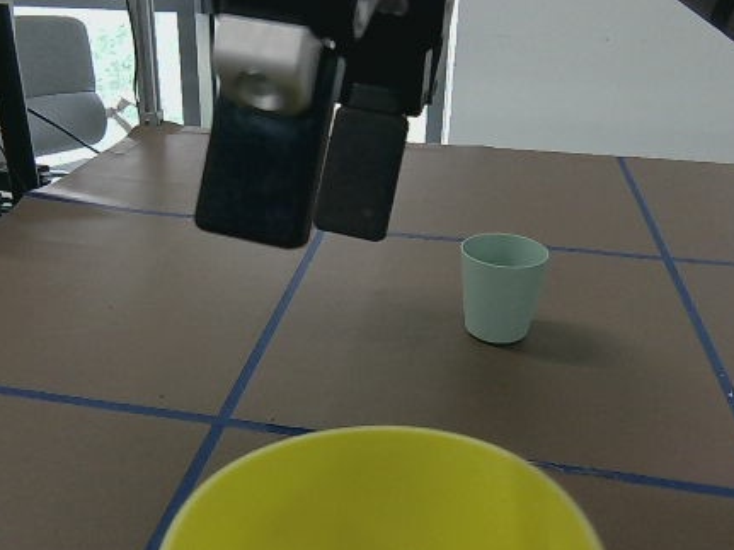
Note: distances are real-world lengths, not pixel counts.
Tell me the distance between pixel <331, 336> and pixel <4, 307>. 32.1cm
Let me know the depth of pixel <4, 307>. 75.3cm
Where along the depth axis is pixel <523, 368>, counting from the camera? 70.2cm
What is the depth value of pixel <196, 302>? 78.3cm
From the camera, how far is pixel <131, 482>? 54.4cm
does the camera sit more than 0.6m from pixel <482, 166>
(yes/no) yes
